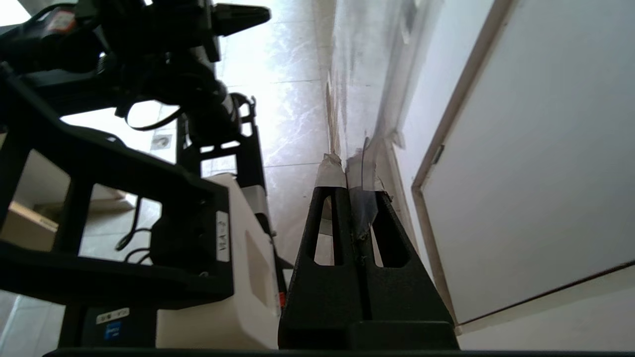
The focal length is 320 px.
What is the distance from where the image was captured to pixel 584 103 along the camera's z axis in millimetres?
475

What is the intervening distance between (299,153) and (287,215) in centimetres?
34.8

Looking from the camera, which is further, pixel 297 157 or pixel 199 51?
pixel 297 157

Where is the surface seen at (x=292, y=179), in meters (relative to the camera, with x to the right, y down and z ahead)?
(-0.124, -0.005, 1.567)

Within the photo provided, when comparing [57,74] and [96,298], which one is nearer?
[96,298]

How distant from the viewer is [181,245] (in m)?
0.230

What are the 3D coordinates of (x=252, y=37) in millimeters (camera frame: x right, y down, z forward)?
(-449, -978, 2194)

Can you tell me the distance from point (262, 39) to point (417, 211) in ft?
5.301

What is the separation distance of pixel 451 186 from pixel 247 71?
1.520 meters

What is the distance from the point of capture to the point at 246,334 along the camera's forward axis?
22.8 cm

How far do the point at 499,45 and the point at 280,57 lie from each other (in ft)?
5.266

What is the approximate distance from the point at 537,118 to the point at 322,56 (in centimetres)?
164.7

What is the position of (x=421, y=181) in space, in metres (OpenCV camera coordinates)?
(0.395, 0.003, 1.229)

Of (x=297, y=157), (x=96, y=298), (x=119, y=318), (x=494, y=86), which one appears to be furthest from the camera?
(x=297, y=157)

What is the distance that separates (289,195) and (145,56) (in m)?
1.128

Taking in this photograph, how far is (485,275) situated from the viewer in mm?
810

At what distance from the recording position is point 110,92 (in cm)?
45.3

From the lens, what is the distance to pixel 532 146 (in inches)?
23.36

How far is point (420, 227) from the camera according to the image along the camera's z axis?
47.59 inches

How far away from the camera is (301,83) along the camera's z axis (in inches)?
75.54

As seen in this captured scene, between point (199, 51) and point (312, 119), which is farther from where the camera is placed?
point (312, 119)

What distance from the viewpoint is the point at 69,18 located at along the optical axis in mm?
406

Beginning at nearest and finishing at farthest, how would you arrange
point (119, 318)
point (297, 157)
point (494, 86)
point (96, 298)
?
1. point (96, 298)
2. point (119, 318)
3. point (494, 86)
4. point (297, 157)
